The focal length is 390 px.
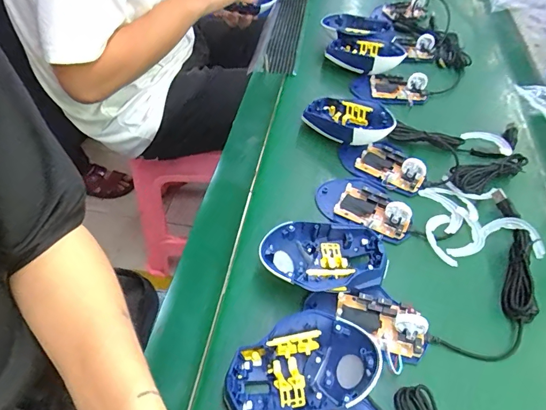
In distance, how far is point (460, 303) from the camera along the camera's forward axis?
1.298 ft

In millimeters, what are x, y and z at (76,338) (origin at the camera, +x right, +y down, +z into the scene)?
(-127, 86, 251)

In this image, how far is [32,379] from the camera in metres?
0.295

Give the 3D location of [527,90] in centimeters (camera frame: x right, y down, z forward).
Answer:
(32.7, -14.8, 49.9)

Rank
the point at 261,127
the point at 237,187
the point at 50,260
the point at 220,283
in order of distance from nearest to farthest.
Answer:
the point at 50,260 < the point at 220,283 < the point at 237,187 < the point at 261,127

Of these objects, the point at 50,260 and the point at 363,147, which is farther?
the point at 363,147

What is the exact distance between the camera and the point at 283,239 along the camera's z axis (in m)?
0.384

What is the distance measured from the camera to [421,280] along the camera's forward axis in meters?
0.411

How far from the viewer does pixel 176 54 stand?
80.7cm

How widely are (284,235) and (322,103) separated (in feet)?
0.753

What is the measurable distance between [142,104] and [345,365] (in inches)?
23.94

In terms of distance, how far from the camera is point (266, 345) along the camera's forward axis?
0.318m

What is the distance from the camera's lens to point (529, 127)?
1.781 ft

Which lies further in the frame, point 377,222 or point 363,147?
point 363,147

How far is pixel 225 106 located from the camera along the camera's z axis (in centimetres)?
77.0

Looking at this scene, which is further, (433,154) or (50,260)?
(433,154)

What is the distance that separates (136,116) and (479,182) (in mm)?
591

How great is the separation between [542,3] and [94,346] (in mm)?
952

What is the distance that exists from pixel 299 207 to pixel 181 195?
100.6 cm

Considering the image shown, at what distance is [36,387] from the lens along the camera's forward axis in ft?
0.966

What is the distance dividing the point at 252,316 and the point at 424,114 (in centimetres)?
39.0

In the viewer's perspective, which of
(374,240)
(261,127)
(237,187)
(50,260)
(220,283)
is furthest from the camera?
(261,127)

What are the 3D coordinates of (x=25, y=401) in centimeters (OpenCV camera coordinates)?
(-18.6, 14.7, 29.1)
